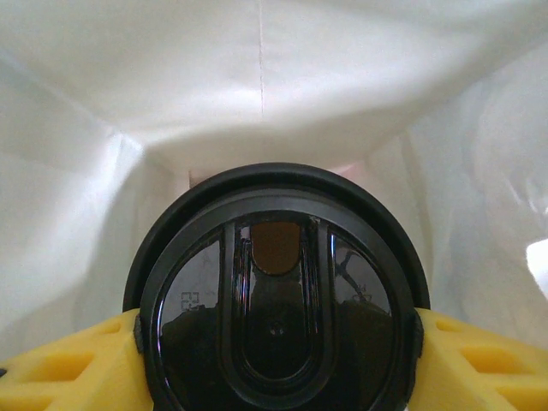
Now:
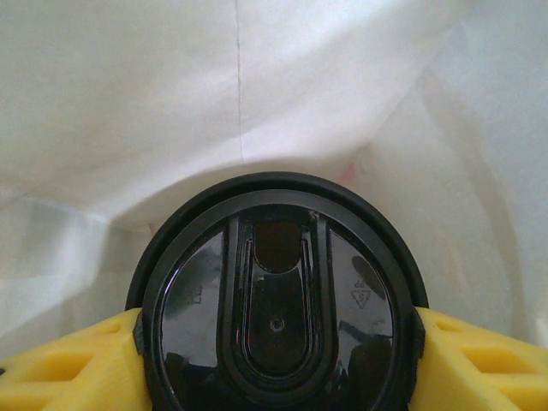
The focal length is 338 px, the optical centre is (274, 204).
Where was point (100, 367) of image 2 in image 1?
on the gripper
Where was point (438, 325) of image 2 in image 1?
on the gripper
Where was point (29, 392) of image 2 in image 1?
on the gripper
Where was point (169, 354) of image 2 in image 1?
moved
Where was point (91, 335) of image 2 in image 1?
on the gripper
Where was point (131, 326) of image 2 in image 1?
on the gripper
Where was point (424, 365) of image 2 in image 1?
on the gripper
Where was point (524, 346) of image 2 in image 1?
on the gripper
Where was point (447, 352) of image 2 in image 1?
on the gripper
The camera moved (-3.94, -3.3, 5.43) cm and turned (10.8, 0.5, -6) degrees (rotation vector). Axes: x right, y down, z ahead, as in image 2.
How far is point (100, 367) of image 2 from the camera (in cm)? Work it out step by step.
Match in image 1: it moves with the camera, so can't triangulate
Depth: about 6.4 cm
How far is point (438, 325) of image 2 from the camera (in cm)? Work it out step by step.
Match in image 1: it moves with the camera, so can't triangulate
Depth: about 8.1 cm
